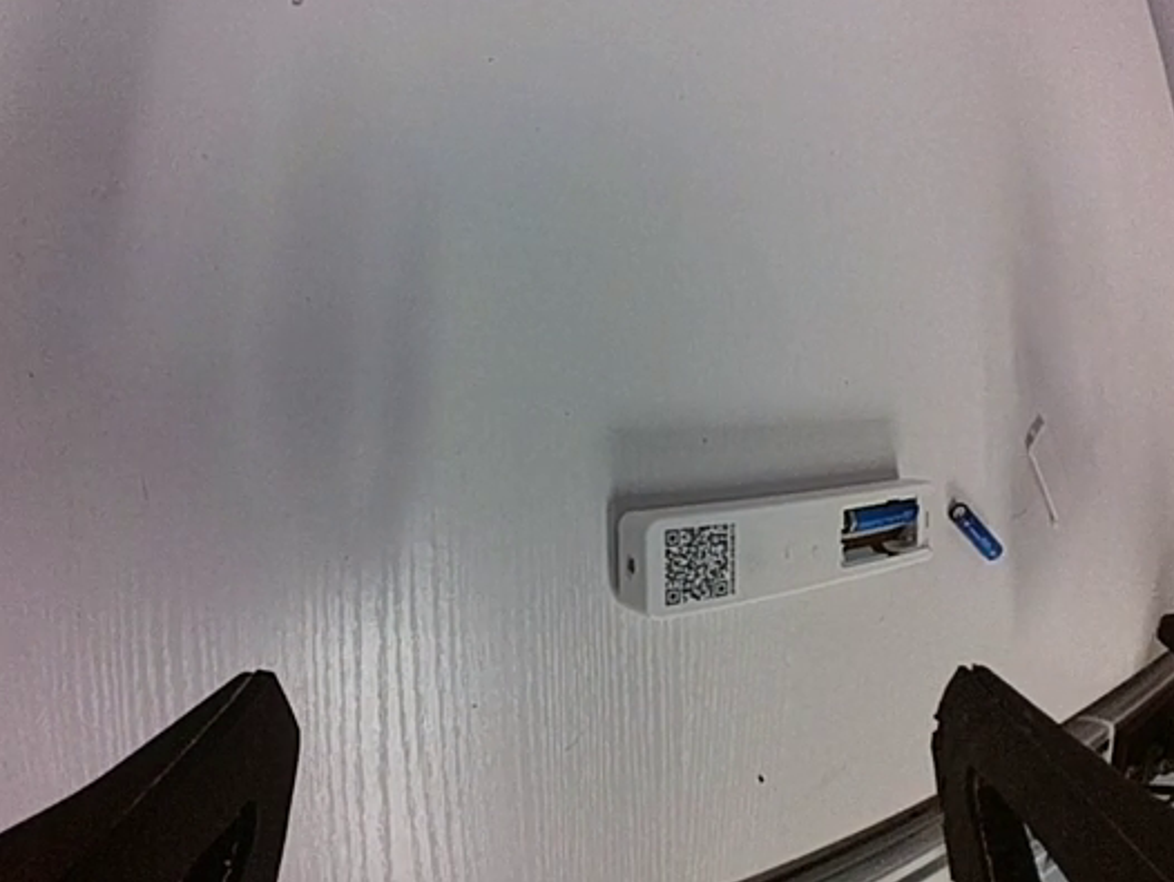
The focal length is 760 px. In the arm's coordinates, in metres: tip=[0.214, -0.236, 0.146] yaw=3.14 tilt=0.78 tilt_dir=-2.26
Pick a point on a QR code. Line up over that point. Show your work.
QR code: at (695, 550)
Where the gripper would land: (362, 567)
Offset right in the picture ~ 0.105 m
Offset up in the picture ~ 0.002 m
Picture right, in the arm's axes = (cos(yaw), sin(yaw)) = (cos(3.14), sin(3.14)) = (-1.000, 0.002)
Picture up, in the arm's axes = (-sin(yaw), cos(yaw)) = (-0.002, -1.000)
Move = offset right * picture right + offset up * picture up = 0.105 * (-1.000, 0.002) + 0.002 * (-0.002, -1.000) = (-0.105, -0.002) m
Target = tip + move = (0.214, -0.236) + (-0.105, -0.002) = (0.109, -0.238) m
Length of the move = sqrt((-0.105)**2 + (-0.002)**2) = 0.105 m
Lined up already (within 0.02 m)? 0.105 >= 0.02, so no
